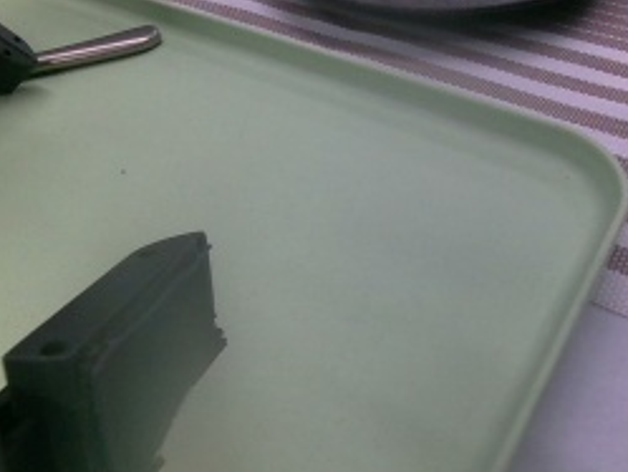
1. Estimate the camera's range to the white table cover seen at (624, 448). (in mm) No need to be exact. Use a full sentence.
In camera coordinates, the white table cover seen at (624, 448) has a depth of 123 millimetres.
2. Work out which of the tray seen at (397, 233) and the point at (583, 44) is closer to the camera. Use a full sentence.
Looking at the tray seen at (397, 233) and the point at (583, 44), the camera sits closer to the tray seen at (397, 233).
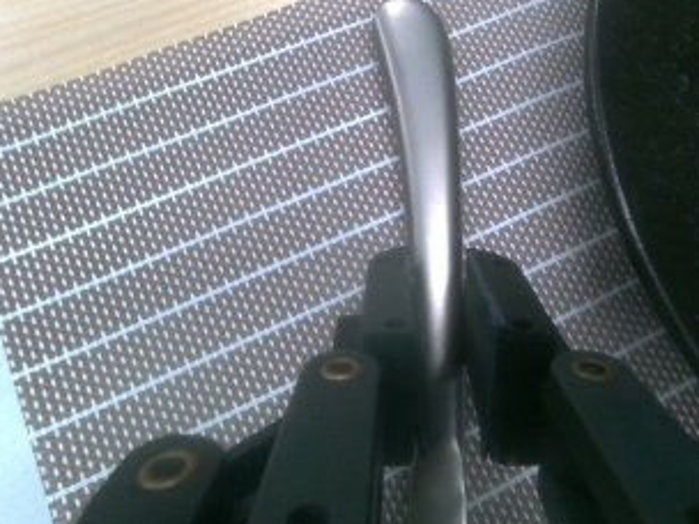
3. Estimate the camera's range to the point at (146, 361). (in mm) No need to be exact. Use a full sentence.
In camera coordinates, the point at (146, 361) has a depth of 108 millimetres.
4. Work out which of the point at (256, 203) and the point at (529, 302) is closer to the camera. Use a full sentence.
Looking at the point at (256, 203) and the point at (529, 302), the camera sits closer to the point at (529, 302).
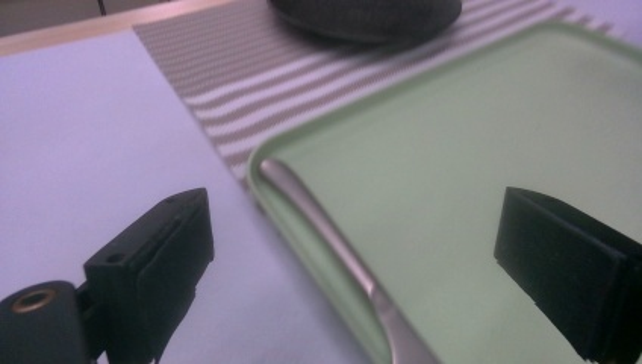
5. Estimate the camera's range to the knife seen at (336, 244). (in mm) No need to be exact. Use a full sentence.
In camera coordinates, the knife seen at (336, 244) has a depth of 185 millimetres.
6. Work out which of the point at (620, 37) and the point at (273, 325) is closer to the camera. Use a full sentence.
Looking at the point at (620, 37) and the point at (273, 325), the camera sits closer to the point at (273, 325).
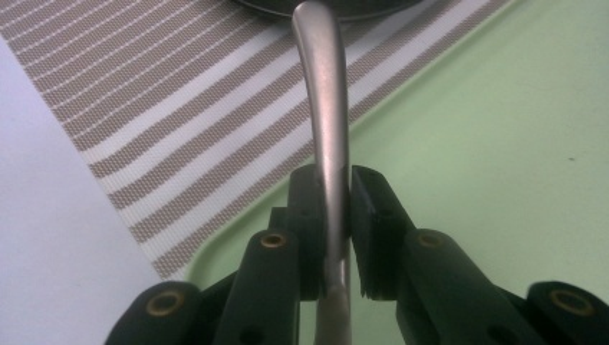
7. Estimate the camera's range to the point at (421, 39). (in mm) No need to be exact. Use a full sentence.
In camera coordinates, the point at (421, 39) has a depth of 200 millimetres.
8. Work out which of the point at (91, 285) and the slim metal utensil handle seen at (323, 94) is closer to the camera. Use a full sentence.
Looking at the point at (91, 285) and the slim metal utensil handle seen at (323, 94), the camera sits closer to the slim metal utensil handle seen at (323, 94).
